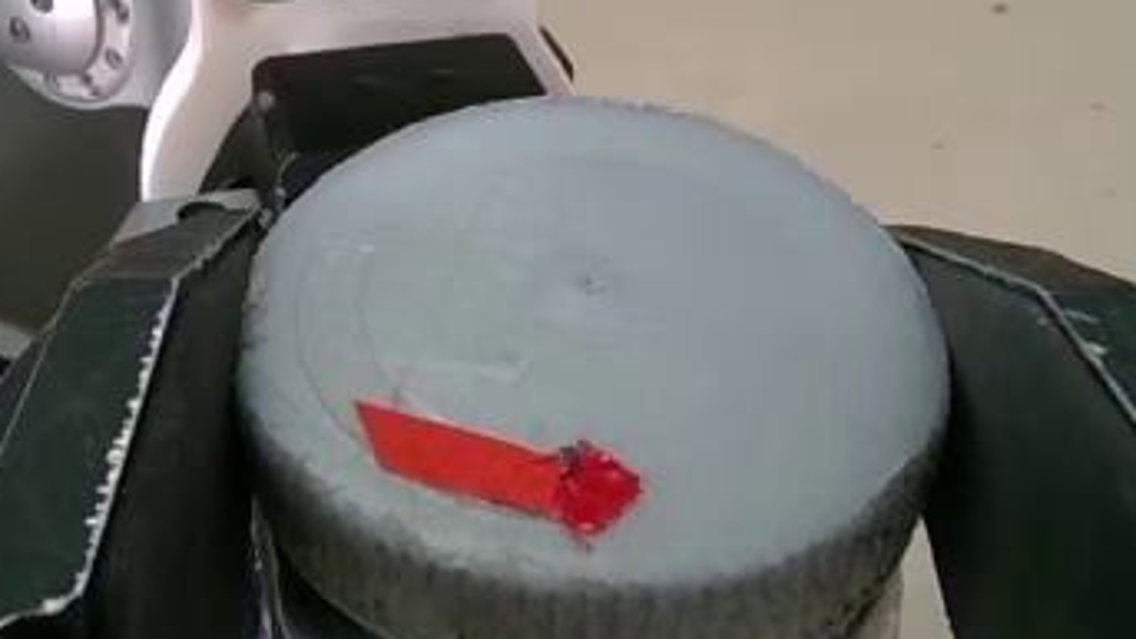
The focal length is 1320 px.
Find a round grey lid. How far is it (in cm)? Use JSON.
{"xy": [534, 273], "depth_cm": 9.1}
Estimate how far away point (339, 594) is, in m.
0.079
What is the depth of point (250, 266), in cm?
9.5
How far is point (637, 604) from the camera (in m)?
0.073
